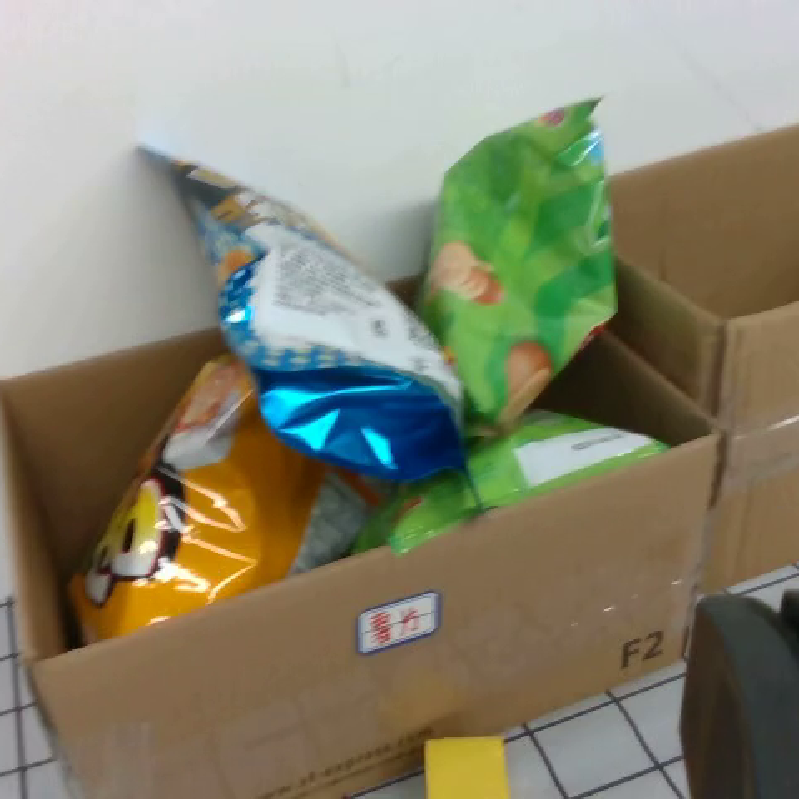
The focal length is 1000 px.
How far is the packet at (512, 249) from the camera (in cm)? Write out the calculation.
Physical size ≈ 13.9 cm
Endpoints: (504, 130), (524, 409)
Apparent size = √((524 - 504)² + (409 - 130)²) = 280 px
Depth = focal length · physical size / apparent size = 1000 · 13.9 / 280 = 49.6 cm
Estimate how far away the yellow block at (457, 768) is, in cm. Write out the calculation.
Physical size ≈ 3.5 cm
Endpoints: (426, 768), (505, 768)
Apparent size = 505 - 426 = 79 px
Depth = focal length · physical size / apparent size = 1000 · 3.5 / 79 = 44.3 cm
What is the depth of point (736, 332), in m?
0.454
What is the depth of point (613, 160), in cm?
60.8
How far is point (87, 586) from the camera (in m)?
0.473
